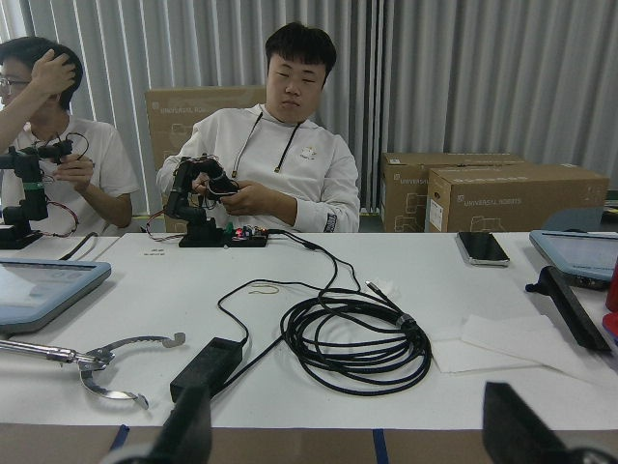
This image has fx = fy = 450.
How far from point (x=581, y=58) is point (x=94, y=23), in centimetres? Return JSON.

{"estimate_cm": 317.8}

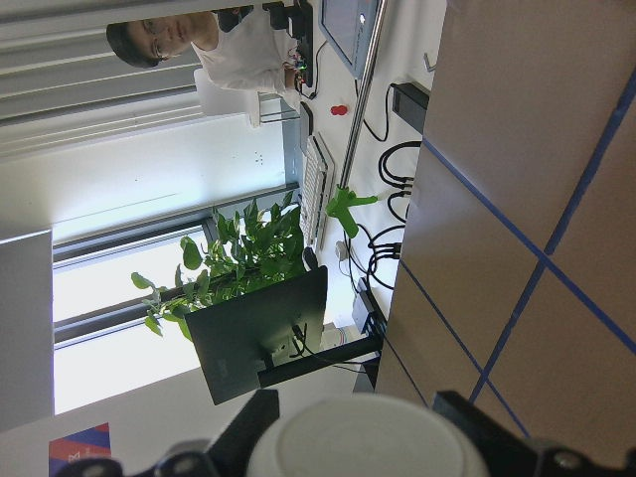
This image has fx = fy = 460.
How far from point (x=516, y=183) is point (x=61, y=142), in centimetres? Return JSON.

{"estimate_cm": 342.0}

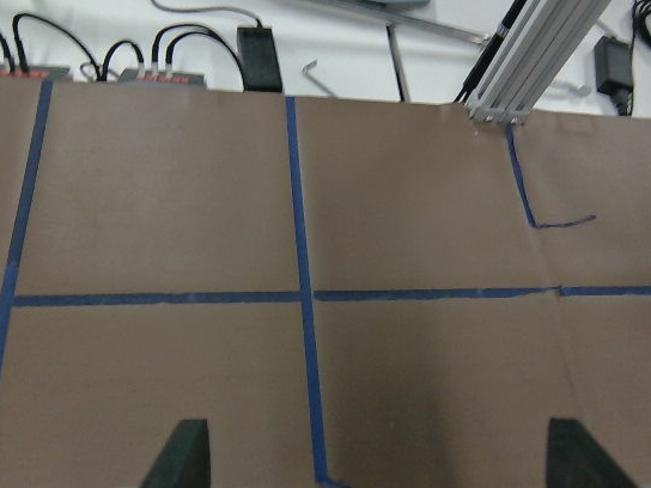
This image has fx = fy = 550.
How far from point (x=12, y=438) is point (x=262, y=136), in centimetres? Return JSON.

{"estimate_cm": 31.3}

